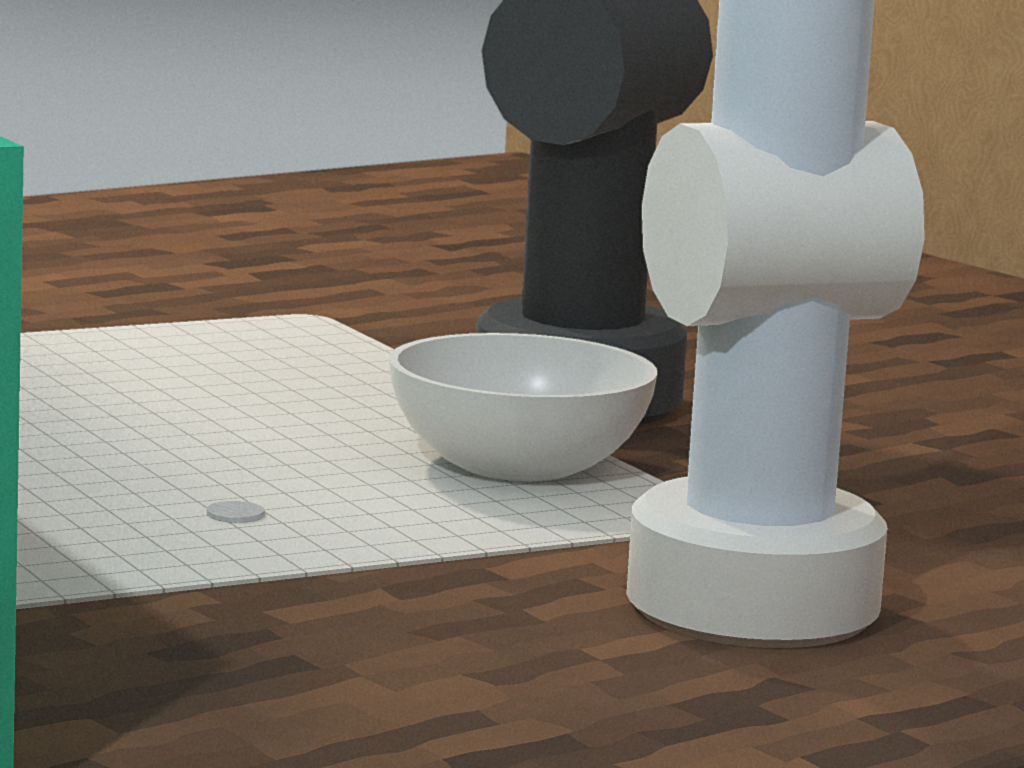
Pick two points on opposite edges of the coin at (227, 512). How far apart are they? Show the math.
Physical size ≈ 1.9 cm
Opposite edges: (206, 512), (264, 512)
Size in the image = 264 - 206 = 58 px
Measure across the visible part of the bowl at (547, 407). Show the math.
Physical size ≈ 8.7 cm
Opposite edges: (400, 407), (647, 407)
Size in the image = 647 - 400 = 247 px
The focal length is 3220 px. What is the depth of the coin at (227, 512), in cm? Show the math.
Depth = focal length × physical size / size in the image = 3220 × 1.9 / 58 = 105.5 cm
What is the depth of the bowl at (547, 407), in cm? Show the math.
Depth = focal length × physical size / size in the image = 3220 × 8.7 / 247 = 113.4 cm
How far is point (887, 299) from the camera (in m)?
0.983
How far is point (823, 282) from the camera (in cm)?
96.7
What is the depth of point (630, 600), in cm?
100.8
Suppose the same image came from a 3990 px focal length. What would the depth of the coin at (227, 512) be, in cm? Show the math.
Depth = focal length × physical size / size in the image = 3990 × 1.9 / 58 = 130.7 cm
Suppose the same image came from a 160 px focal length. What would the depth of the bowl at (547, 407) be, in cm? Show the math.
Depth = focal length × physical size / size in the image = 160 × 8.7 / 247 = 5.6 cm
